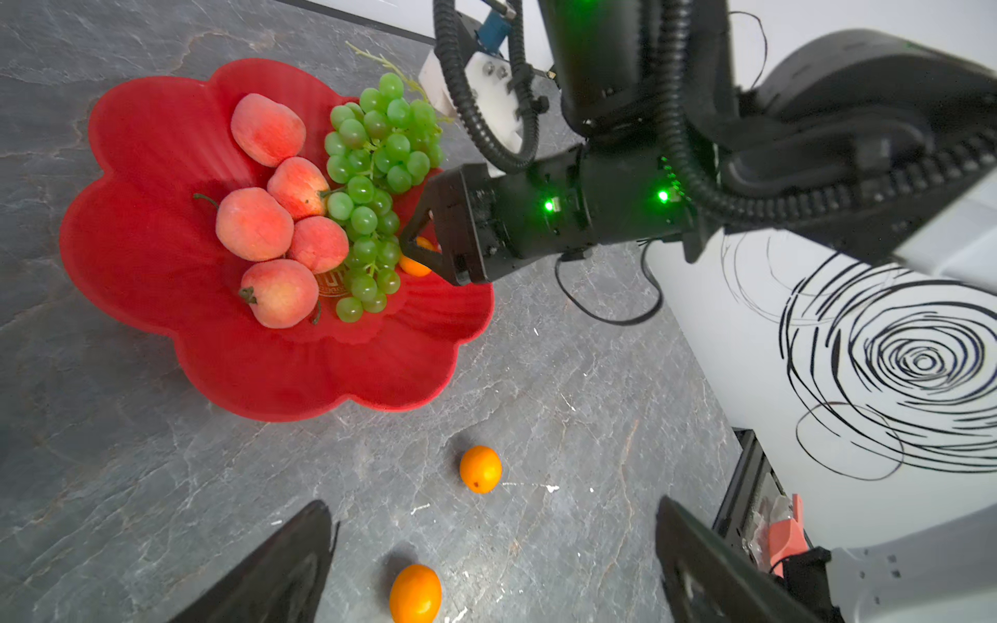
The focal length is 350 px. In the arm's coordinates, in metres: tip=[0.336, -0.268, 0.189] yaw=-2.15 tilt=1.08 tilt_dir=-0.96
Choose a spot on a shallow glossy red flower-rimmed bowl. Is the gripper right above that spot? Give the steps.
Shallow glossy red flower-rimmed bowl: at (161, 161)
Going straight down, the gripper lands at: (333, 513)
Gap right in the image ≈ -0.143 m
Gap up in the image ≈ 0.177 m
Image right, in the arm's axes = (cos(yaw), sin(yaw)) = (cos(-2.15), sin(-2.15)) = (-0.547, -0.837)
Image up, in the arm's axes = (-sin(yaw), cos(yaw)) = (0.837, -0.547)
Move = gap right · image right + gap up · image up = -0.143 · (-0.547, -0.837) + 0.177 · (0.837, -0.547) = (0.226, 0.023) m
Target = tip + move = (0.336, -0.268) + (0.226, 0.023) = (0.562, -0.245) m
Length of the move = √(0.226² + 0.023²) = 0.227 m
Lined up (within 0.02 m)? 0.227 ≥ 0.02, so no
